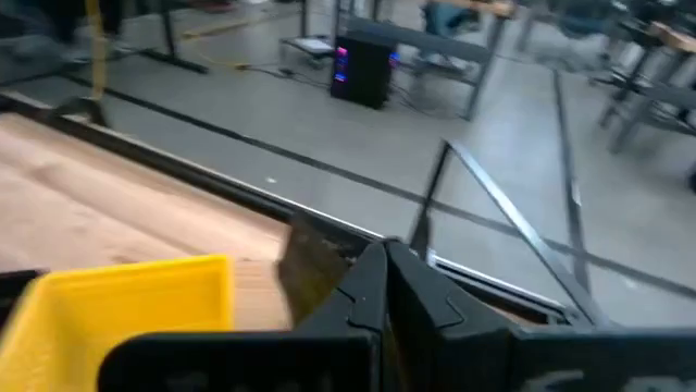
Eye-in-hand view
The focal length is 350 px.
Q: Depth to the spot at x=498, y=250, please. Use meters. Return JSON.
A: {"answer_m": 1.761}
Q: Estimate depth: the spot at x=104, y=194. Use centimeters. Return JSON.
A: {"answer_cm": 46.2}
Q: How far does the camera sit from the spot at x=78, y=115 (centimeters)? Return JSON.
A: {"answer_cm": 57.8}
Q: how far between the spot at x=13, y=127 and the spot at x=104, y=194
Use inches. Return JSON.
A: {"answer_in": 10.1}
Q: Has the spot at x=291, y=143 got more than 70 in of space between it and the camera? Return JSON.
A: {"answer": true}
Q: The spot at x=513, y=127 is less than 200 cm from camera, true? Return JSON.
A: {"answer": false}
